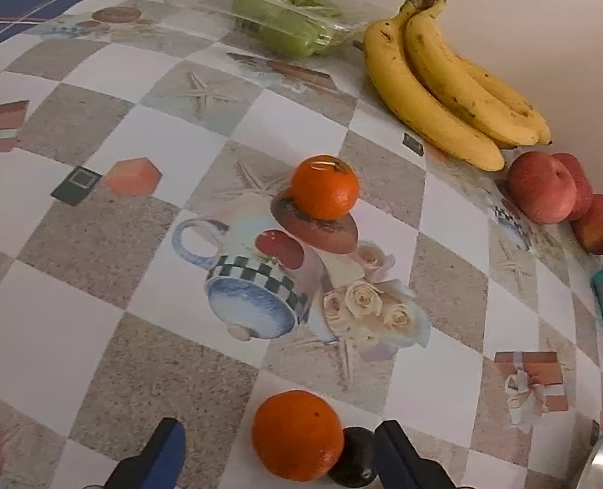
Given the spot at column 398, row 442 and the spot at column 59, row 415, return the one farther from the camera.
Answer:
The spot at column 59, row 415.
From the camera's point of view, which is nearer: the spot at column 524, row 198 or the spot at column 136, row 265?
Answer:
The spot at column 136, row 265.
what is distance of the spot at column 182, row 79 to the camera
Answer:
9.1 in.
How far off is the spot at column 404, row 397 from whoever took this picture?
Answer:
6.7 in.
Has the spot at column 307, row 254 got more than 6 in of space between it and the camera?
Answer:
Yes.
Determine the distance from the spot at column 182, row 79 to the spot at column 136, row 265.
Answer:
5.9 in.
